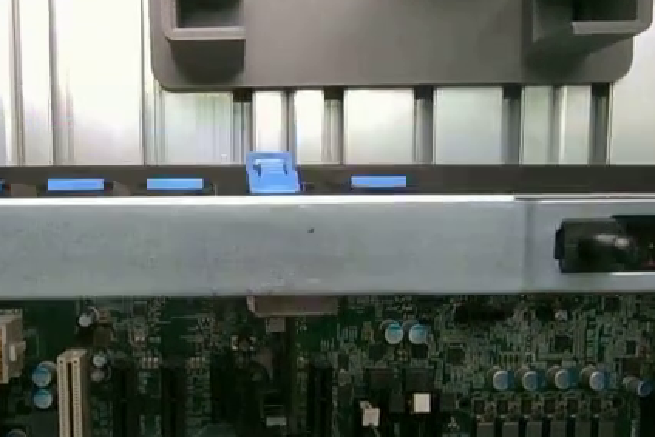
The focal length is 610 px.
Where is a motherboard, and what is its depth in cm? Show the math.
Pixel: (490, 403)
Edge pixels: (3, 429), (637, 429)
Size in the image = 637 - 3 = 634 px
Physical size ~ 27.4 cm
Depth = focal length * physical size / size in the image = 610 * 27.4 / 634 = 26.4 cm
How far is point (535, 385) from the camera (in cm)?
25.3
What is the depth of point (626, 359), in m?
0.259
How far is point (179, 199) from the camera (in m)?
0.102
